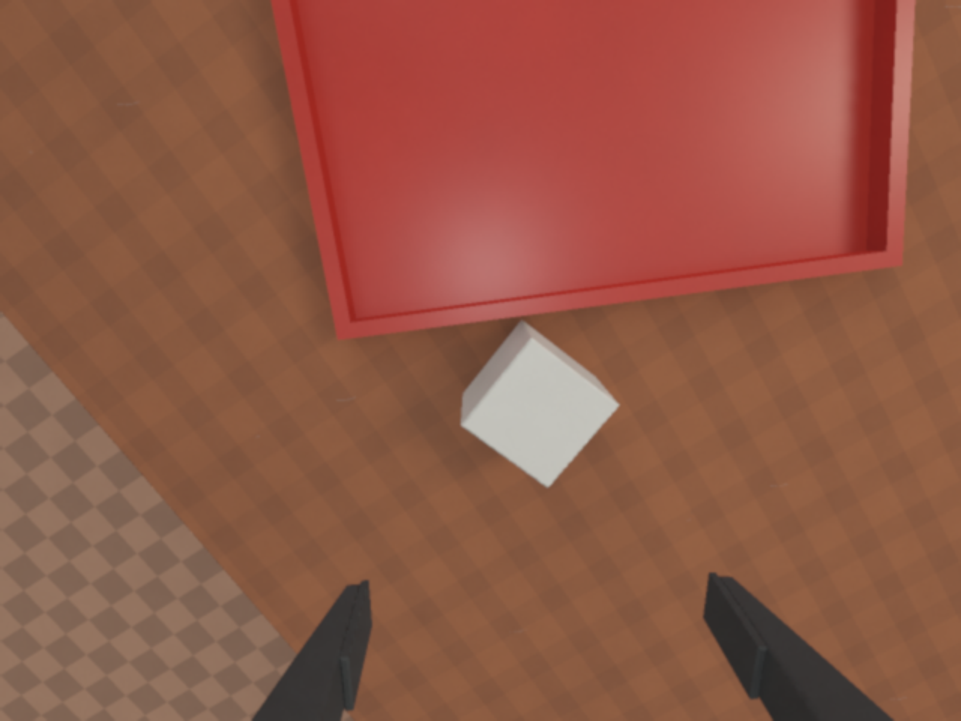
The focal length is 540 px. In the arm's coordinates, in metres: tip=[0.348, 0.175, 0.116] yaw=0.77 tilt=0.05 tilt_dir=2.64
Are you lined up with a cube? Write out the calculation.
Cube: pixel (535, 404)
Going straight down, the gripper lands at: (505, 410)
Error right in the image ≈ 0.013 m
Error up in the image ≈ 0.003 m
Image right, in the arm's axes = (cos(yaw), sin(yaw)) = (cos(0.77), sin(0.77)) = (0.718, 0.696)
Image up, in the arm's axes = (-sin(yaw), cos(yaw)) = (-0.696, 0.718)
Move = error right · image right + error up · image up = 0.013 · (0.718, 0.696) + 0.003 · (-0.696, 0.718) = (0.007, 0.011) m
Target = tip + move = (0.348, 0.175) + (0.007, 0.011) = (0.355, 0.186) m
Distance to move = √(0.007² + 0.011²) = 0.013 m
Lined up (within 0.02 m)? 0.013 < 0.02, so yes
